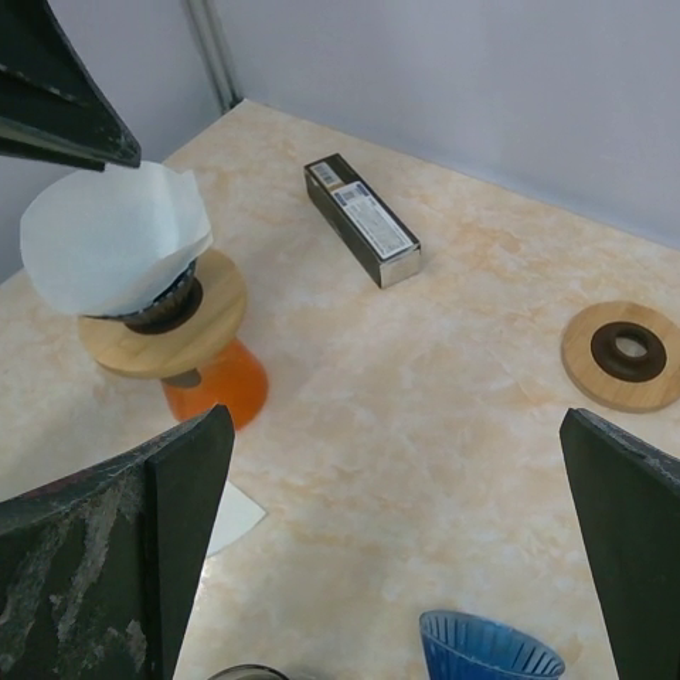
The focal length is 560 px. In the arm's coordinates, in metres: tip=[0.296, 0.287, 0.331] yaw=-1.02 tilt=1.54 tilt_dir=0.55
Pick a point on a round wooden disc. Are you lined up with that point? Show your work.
Round wooden disc: at (639, 397)
Where the gripper would land, going straight down: (418, 644)
Gap right in the image ≈ 0.199 m
Gap up in the image ≈ 0.191 m
Image right, in the arm's axes = (cos(yaw), sin(yaw)) = (cos(-1.02), sin(-1.02)) = (0.523, -0.852)
Image up, in the arm's axes = (-sin(yaw), cos(yaw)) = (0.852, 0.523)
Move = gap right · image right + gap up · image up = 0.199 · (0.523, -0.852) + 0.191 · (0.852, 0.523) = (0.267, -0.070) m
Goal = tip + move = (0.296, 0.287) + (0.267, -0.070) = (0.563, 0.217) m
Distance to move = √(0.267² + (-0.070)²) = 0.276 m
Lined up (within 0.02 m)? 0.276 ≥ 0.02, so no
